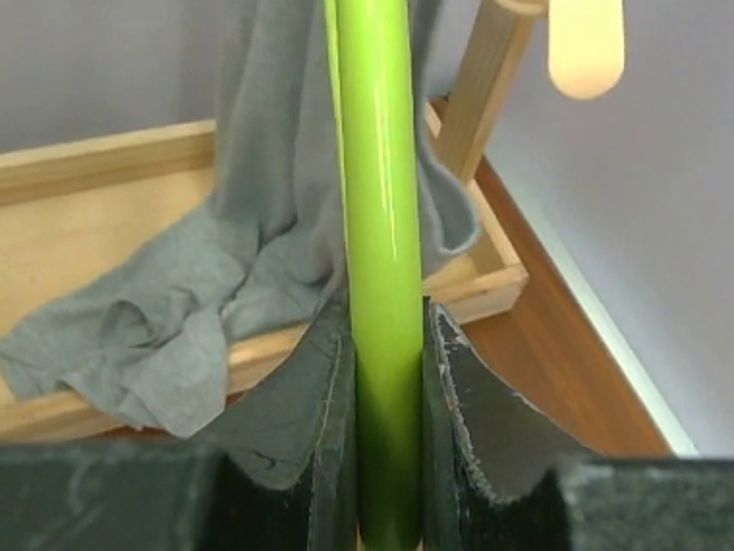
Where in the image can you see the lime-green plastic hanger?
(371, 57)

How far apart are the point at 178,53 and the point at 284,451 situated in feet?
2.147

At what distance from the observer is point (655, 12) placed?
1.859 feet

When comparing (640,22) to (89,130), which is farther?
(89,130)

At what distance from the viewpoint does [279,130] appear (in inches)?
21.09

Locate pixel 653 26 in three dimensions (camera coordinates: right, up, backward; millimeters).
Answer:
(224, 194, -571)

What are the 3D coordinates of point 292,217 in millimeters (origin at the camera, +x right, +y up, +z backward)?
(-61, 48, -625)

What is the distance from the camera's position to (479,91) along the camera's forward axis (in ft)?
1.898

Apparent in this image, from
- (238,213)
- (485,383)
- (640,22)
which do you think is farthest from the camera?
(238,213)

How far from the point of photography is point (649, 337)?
0.676 meters

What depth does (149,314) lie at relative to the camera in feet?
1.935

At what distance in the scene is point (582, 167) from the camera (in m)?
0.699

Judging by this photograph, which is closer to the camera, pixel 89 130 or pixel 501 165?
pixel 89 130

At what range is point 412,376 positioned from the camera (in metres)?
0.118

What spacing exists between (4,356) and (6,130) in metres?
0.212

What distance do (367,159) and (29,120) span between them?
641 mm

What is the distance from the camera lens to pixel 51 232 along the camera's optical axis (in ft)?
2.124

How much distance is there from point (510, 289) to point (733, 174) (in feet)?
0.647
